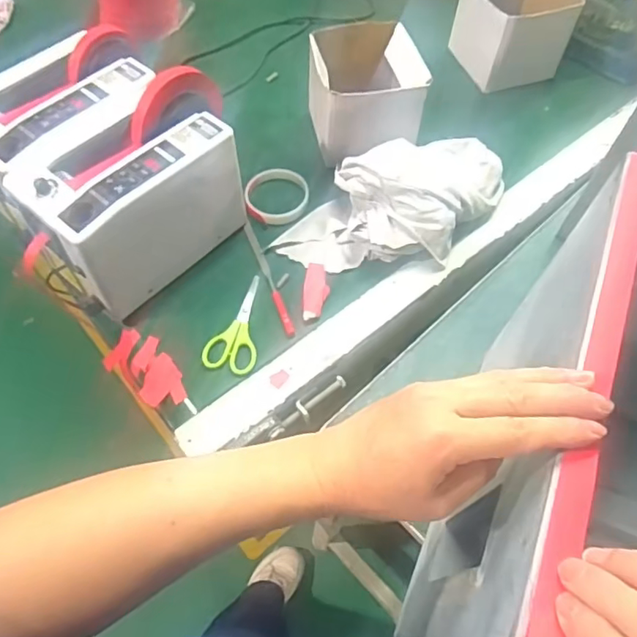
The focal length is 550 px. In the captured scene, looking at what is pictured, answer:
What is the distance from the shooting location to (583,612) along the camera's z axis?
20.8cm

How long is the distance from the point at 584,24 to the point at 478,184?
0.347m

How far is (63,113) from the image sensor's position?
608 millimetres

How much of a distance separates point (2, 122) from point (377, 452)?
58.0 cm

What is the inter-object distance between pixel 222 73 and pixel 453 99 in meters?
0.353

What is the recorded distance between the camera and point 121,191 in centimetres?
54.0

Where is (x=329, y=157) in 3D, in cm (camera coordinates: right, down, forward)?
(1.5, -21.9, 75.2)

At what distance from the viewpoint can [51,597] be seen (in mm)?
227

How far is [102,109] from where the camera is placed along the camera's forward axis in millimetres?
615

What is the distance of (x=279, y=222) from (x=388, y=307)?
0.602 ft

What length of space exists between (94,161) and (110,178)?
0.203 ft

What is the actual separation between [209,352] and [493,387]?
1.315ft

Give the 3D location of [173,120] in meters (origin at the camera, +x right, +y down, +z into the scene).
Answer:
(-0.158, -0.216, 0.601)

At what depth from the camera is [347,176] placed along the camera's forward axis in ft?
2.268

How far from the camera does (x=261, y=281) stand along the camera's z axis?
661mm

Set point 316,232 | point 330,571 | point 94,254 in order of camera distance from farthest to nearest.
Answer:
point 330,571 → point 316,232 → point 94,254

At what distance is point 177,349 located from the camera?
608 millimetres

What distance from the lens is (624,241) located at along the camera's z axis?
12.49 inches

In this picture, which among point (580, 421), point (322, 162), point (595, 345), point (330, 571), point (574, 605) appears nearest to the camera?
point (574, 605)

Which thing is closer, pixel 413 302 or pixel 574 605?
pixel 574 605

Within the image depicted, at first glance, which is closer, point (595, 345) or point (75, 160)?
point (595, 345)

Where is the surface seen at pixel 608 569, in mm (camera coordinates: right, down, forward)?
(113, 98, 215)

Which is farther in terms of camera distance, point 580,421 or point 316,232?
point 316,232
